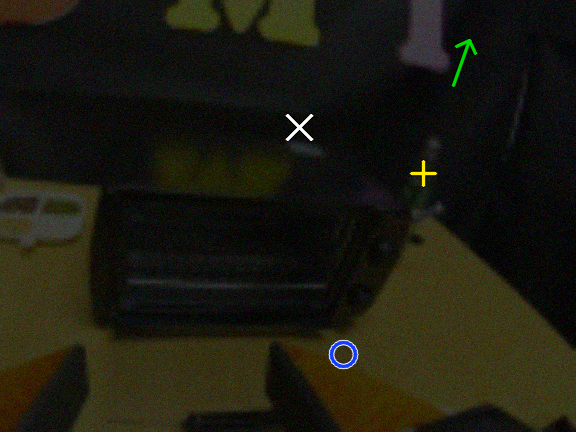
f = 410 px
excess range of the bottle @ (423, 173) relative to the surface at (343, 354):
31.2 centimeters
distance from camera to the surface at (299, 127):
82.9 centimeters
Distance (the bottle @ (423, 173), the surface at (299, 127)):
28.2 centimeters
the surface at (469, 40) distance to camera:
86.0 centimeters
